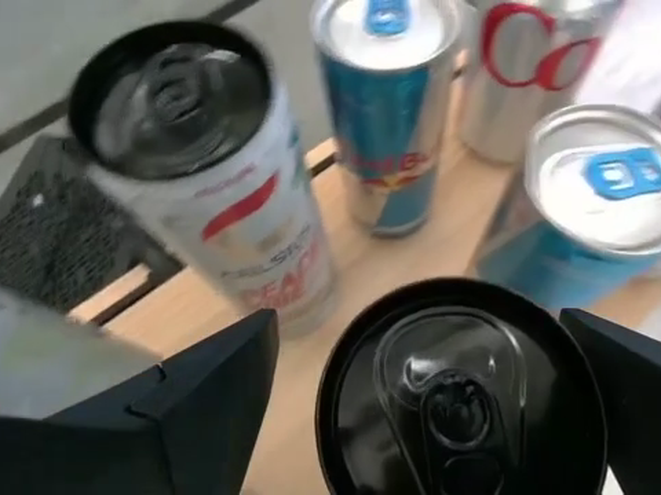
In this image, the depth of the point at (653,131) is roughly 12.2 cm.
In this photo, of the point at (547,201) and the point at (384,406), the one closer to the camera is the point at (384,406).
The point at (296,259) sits 16.9 cm from the camera.
